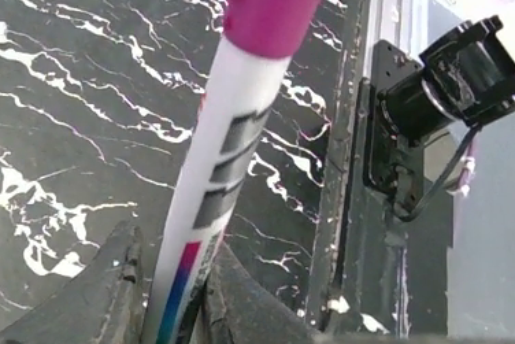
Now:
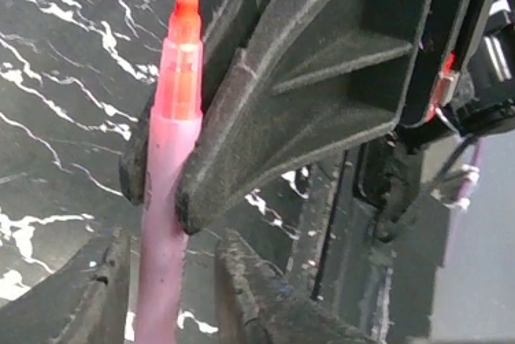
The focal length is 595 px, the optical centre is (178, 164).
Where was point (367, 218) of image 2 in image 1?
[379, 204]
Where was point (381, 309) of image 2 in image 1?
[400, 285]
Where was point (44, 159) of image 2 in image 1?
[90, 154]
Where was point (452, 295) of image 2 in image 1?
[463, 273]
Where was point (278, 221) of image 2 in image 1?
[300, 207]
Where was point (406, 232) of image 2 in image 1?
[415, 216]
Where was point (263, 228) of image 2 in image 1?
[287, 213]
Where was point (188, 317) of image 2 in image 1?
hidden
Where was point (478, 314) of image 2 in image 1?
[489, 290]
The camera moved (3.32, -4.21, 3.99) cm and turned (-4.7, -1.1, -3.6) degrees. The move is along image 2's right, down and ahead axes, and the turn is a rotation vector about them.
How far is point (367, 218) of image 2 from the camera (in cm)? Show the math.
Same point in image 1: (379, 204)
Lens distortion: small
Corrected for the turn = (379, 204) rotated by (4.7, 1.1, 3.6) degrees = (390, 168)
Disparity in y = 168 − 218 = -50 px
Pixels from centre = 168 − 164 = 4 px
Depth = (focal length × move down − pixels from centre × move ahead) / disparity = (595 × (-4.21) − 4 × 3.99) / (-50) = (-2504.95 − 15.96) / (-50) = -2520.91 / (-50) = 50.4 cm
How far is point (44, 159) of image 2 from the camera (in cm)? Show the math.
Same point in image 1: (90, 154)
Lens distortion: small
Corrected for the turn = (90, 154) rotated by (4.7, 1.1, 3.6) degrees = (104, 100)
Disparity in x = 104 − 44 = 60 px
Pixels from centre = 104 − 178 = -74 px
Depth = (focal length × move right − pixels from centre × move ahead) / disparity = (595 × 3.32 − (-74) × 3.99) / 60 = (1975.4 − (-295.26)) / 60 = 2270.66 / 60 = 37.8 cm
